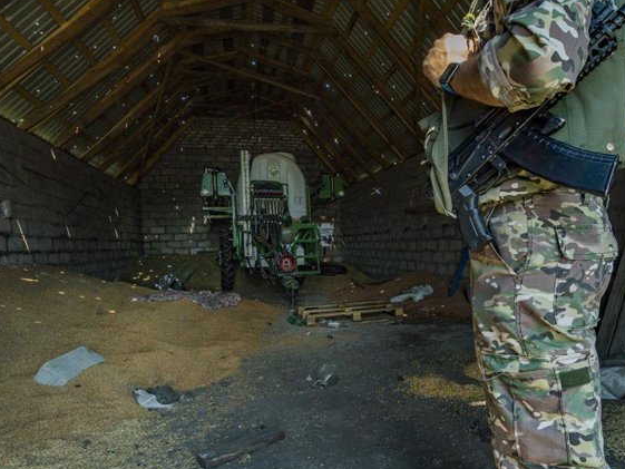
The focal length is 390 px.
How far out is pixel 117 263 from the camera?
28.4 ft

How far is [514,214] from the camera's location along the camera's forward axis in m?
1.11

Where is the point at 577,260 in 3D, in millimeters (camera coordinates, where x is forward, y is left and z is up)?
(1023, -685, -66)

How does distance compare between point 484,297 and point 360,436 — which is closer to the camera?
point 484,297

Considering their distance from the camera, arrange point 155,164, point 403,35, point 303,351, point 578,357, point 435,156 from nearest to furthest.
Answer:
point 578,357, point 435,156, point 303,351, point 403,35, point 155,164

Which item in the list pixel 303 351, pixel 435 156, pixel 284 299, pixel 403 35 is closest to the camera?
pixel 435 156

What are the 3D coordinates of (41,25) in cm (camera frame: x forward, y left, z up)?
(424, 295, 228)

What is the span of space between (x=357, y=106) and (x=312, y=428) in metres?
6.78

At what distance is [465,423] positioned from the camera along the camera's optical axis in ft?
6.52

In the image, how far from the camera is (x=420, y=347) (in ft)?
11.4

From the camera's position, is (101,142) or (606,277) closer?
(606,277)

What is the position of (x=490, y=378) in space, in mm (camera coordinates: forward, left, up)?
(1103, -496, -400)

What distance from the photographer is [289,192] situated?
280 inches

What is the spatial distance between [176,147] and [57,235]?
5.78 meters

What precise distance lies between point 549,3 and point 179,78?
8507 mm

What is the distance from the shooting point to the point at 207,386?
269 centimetres

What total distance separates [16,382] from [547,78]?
308cm

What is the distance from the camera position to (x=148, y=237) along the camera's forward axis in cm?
1083

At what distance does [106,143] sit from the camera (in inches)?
295

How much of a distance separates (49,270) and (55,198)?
1430mm

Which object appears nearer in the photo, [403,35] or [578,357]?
[578,357]

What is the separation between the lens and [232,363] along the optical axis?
313 cm

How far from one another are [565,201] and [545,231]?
10cm
